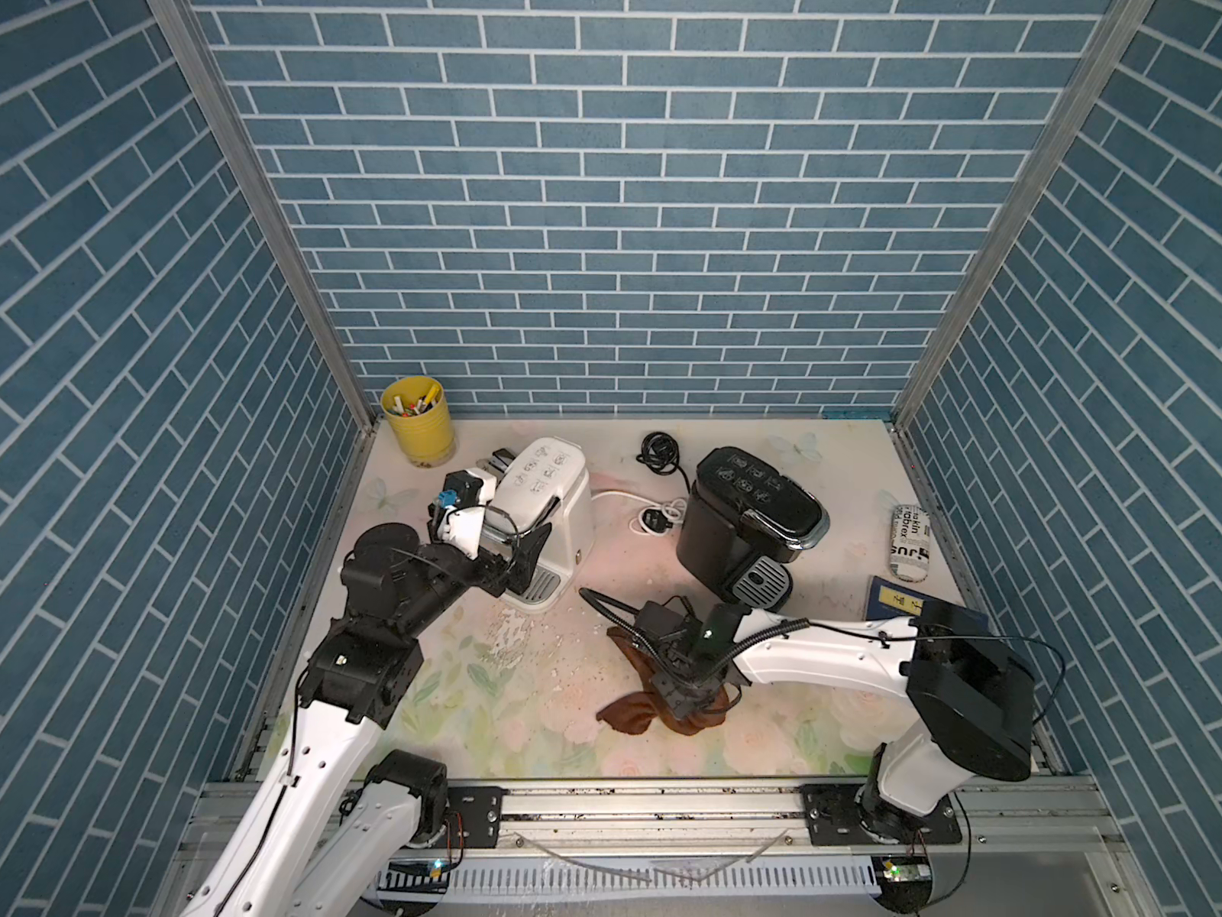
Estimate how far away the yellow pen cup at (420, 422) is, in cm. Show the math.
Endpoints: (407, 376), (433, 468)
Real span ≈ 18.4 cm
Span in pixels = √((433 − 407)² + (468 − 376)²) = 96 px
Focal length ≈ 560 px
Distance = focal length × real span / span in pixels = 560 × 18.4 / 96 = 107.3 cm
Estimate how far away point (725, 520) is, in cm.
84.3
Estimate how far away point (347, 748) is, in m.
0.461
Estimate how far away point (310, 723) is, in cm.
46.9
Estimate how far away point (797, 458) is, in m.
1.173
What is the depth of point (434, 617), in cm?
57.7
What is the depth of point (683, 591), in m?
0.970
